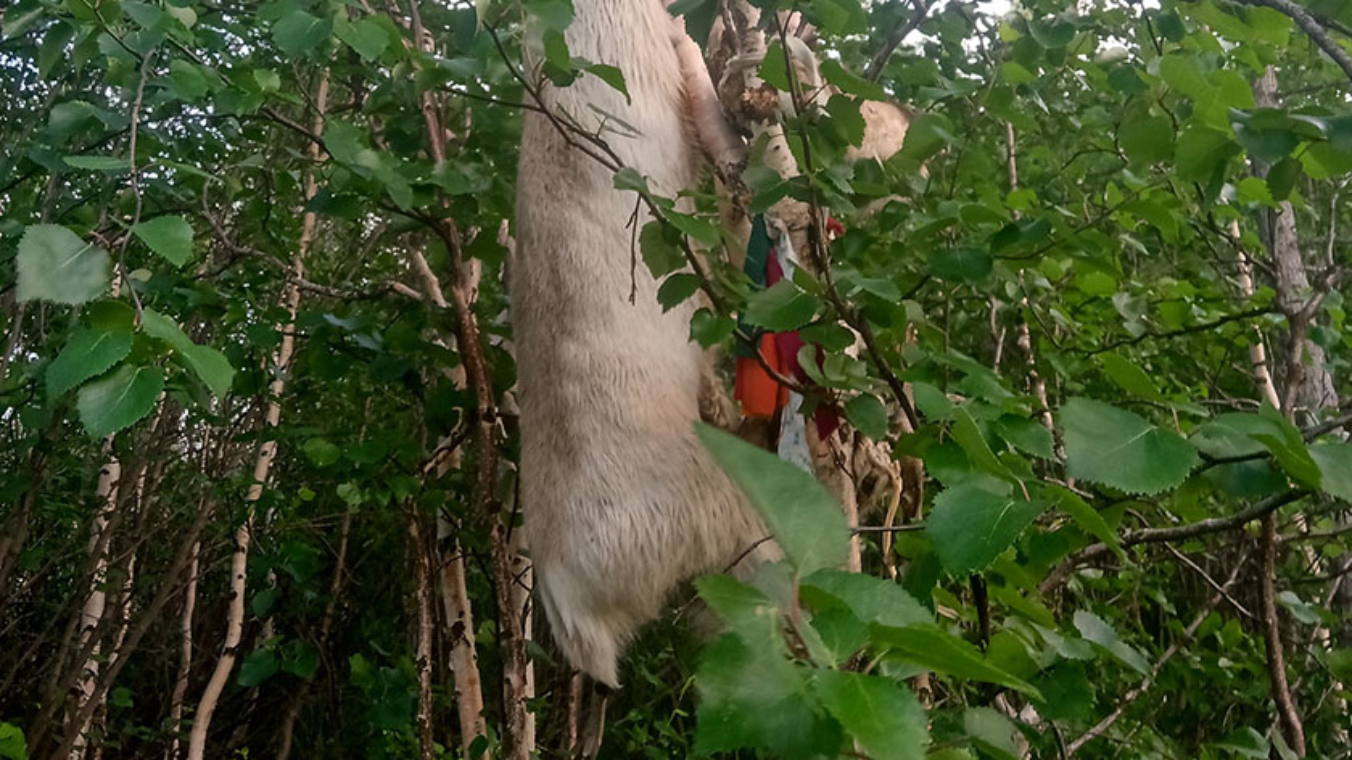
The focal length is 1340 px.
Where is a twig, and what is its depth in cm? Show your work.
Position in the image: (1170, 533)
Endpoints: (1038, 585), (1306, 495)
Apparent span = √((1306 − 1038)² + (585 − 495)²) = 283 px
True span ≈ 27.2 cm
Depth = focal length × true span / apparent span = 1340 × 27.2 / 283 = 128.8 cm
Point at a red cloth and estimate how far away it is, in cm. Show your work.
Position in the image: (783, 363)
Endpoints: (773, 416), (828, 219)
Apparent span = √((828 − 773)² + (416 − 219)²) = 205 px
True span ≈ 23.8 cm
Depth = focal length × true span / apparent span = 1340 × 23.8 / 205 = 155.6 cm
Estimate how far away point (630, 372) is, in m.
1.56
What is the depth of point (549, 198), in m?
1.64
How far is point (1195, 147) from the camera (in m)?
1.21
